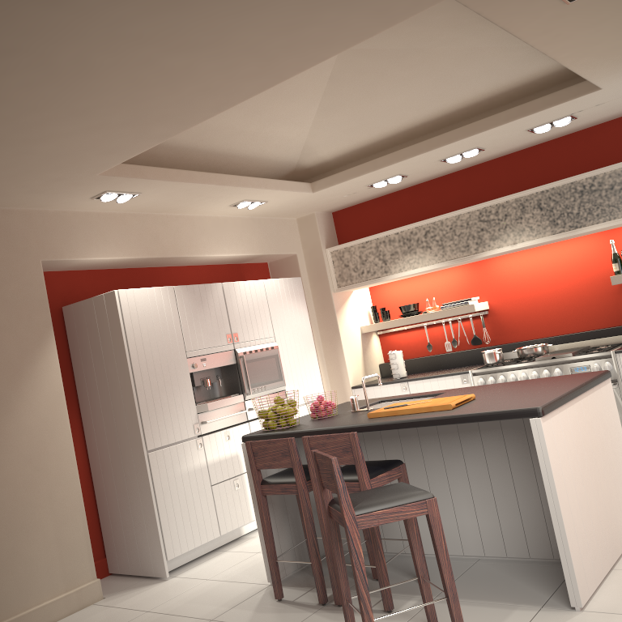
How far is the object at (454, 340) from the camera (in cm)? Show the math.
Edge pixels: (449, 319), (456, 347)
True span ~ 32.0 cm
Apparent span = sqrt((456 - 449)**2 + (347 - 319)**2) = 29 px
Focal length ~ 720 px
Depth = focal length * true span / apparent span = 720 * 32.0 / 29 = 794.5 cm
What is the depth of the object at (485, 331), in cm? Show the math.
Edge pixels: (480, 316), (489, 344)
True span ~ 31.7 cm
Apparent span = sqrt((489 - 480)**2 + (344 - 316)**2) = 29 px
Depth = focal length * true span / apparent span = 720 * 31.7 / 29 = 787.0 cm
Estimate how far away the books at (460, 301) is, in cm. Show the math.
Edge pixels: (441, 305), (479, 299)
True span ~ 40.8 cm
Apparent span = sqrt((479 - 441)**2 + (305 - 299)**2) = 38 px
Depth = focal length * true span / apparent span = 720 * 40.8 / 38 = 773.1 cm
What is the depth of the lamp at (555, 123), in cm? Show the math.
Edge pixels: (530, 132), (576, 117)
True span ~ 40.6 cm
Apparent span = sqrt((576 - 530)**2 + (132 - 117)**2) = 48 px
Depth = focal length * true span / apparent span = 720 * 40.6 / 48 = 609.0 cm
